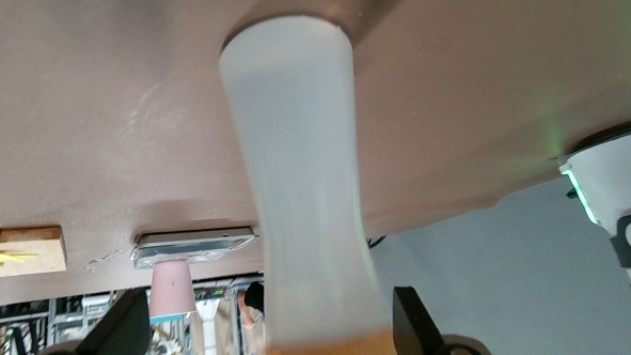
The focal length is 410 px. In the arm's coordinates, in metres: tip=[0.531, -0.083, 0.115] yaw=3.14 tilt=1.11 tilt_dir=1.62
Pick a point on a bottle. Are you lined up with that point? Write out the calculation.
Bottle: at (299, 205)
Going straight down, the gripper lands at: (272, 292)
Error right in the picture ≈ 0.015 m
Error up in the picture ≈ 0.002 m
Picture right, in the arm's axes = (cos(yaw), sin(yaw)) = (cos(3.14), sin(3.14)) = (-1.000, 0.002)
Picture up, in the arm's axes = (-sin(yaw), cos(yaw)) = (-0.002, -1.000)
Move = error right × picture right + error up × picture up = 0.015 × (-1.000, 0.002) + 0.002 × (-0.002, -1.000) = (-0.015, -0.002) m
New position = tip + move = (0.531, -0.083) + (-0.015, -0.002) = (0.516, -0.085) m
Length of the move = √((-0.015)² + (-0.002)²) = 0.015 m
Lined up (within 0.02 m)? 0.015 < 0.02, so yes
